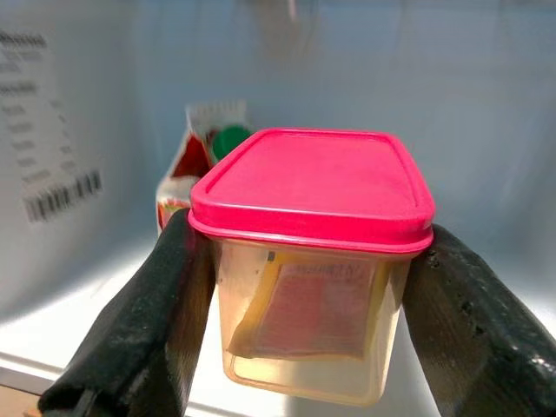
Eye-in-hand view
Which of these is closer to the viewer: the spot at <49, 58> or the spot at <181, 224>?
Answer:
spot at <181, 224>
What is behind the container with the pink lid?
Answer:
a carton with a green cap
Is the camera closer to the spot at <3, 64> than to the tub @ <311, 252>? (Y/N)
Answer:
N.
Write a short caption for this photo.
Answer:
A gripper holds a clear plastic container with a pink lid.
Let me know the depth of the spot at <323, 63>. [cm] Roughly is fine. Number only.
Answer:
26
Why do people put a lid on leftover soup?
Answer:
to keep it fresh and prevent spills
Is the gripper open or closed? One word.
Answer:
Closed
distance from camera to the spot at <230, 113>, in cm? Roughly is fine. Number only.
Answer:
27
